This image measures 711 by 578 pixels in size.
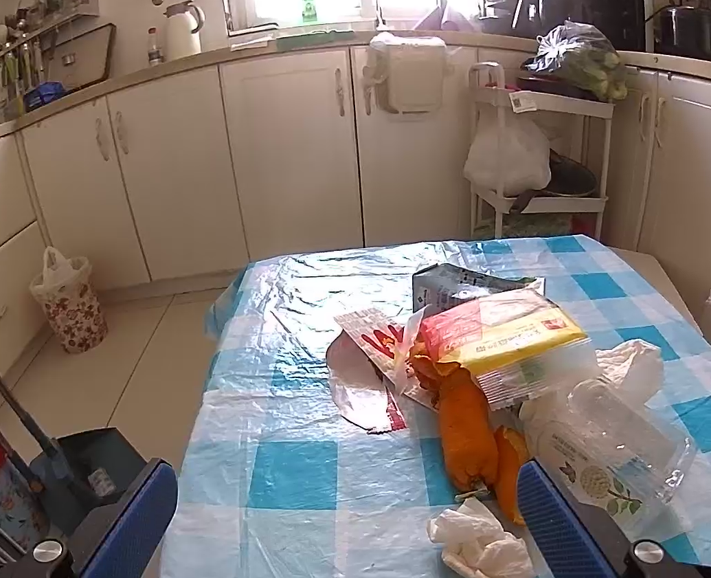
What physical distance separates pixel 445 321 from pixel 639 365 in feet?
0.503

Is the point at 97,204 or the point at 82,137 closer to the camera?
the point at 82,137

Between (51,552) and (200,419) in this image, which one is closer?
(51,552)

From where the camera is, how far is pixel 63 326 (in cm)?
108.4

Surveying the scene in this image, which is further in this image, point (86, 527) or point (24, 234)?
point (24, 234)

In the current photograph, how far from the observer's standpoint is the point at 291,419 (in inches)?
11.67

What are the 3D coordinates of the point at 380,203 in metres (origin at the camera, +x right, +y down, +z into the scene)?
(0.075, -0.260, 1.272)

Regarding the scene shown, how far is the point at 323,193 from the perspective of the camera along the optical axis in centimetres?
125.4

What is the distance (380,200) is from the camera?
1267mm

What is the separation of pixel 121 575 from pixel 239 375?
28.2cm

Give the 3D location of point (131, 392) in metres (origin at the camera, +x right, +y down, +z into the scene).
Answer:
(-0.590, 0.257, 0.979)

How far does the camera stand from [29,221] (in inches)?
44.25

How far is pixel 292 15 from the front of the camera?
1.487 m

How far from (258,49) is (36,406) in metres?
1.192

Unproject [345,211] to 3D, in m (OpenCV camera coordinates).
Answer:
(-0.031, -0.238, 1.284)

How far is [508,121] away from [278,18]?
1.146 m

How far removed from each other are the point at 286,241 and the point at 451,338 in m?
1.098

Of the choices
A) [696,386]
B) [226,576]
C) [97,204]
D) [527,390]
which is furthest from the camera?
[97,204]

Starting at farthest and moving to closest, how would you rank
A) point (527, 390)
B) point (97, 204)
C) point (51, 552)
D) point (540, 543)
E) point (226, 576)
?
point (97, 204) > point (527, 390) > point (226, 576) > point (540, 543) > point (51, 552)

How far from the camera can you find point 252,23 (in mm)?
1504

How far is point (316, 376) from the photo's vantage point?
0.339m

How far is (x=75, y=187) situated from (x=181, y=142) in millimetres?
411

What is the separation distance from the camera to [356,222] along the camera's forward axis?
51.18 inches
